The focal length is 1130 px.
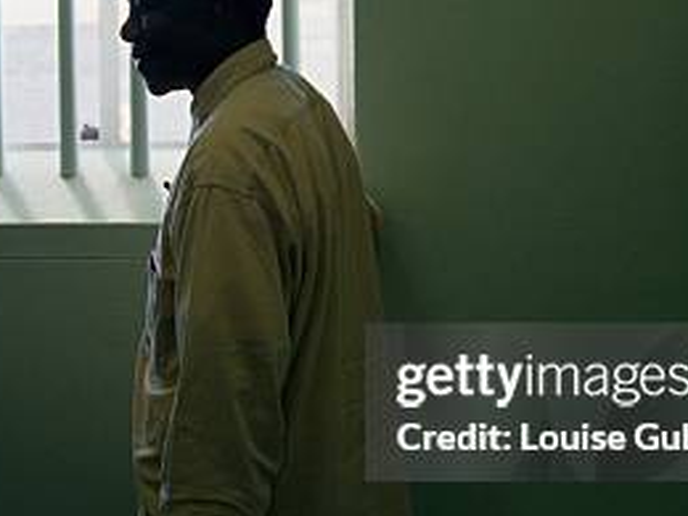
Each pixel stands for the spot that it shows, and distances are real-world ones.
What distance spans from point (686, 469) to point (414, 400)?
1.88ft

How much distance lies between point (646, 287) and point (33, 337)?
1062 mm

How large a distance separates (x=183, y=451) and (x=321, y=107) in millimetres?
417

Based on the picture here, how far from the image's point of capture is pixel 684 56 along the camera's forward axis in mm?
1927

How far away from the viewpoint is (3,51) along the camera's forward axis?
2.11 m

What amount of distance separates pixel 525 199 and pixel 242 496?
964mm

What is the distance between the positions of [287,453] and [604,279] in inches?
35.0

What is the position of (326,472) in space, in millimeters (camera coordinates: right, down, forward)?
(-20, 229, 1221)

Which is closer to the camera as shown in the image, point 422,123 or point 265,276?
point 265,276

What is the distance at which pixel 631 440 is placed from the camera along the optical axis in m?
1.96

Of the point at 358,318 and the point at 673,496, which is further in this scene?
the point at 673,496

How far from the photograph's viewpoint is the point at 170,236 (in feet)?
3.88

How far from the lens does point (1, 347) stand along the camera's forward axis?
2.00 metres

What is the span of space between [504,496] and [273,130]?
39.9 inches

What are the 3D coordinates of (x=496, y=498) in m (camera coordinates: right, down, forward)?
(0.25, 0.41, 1.96)

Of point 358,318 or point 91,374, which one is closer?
point 358,318

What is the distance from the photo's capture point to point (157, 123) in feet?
6.97

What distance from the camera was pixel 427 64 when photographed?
1922 mm

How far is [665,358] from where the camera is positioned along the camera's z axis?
6.33 feet

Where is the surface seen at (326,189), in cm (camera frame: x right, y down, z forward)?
(-2, -7, 121)

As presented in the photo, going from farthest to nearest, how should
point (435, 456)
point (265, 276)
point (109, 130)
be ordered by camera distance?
1. point (109, 130)
2. point (435, 456)
3. point (265, 276)

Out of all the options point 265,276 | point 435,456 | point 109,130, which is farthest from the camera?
point 109,130

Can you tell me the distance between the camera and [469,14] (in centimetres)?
192
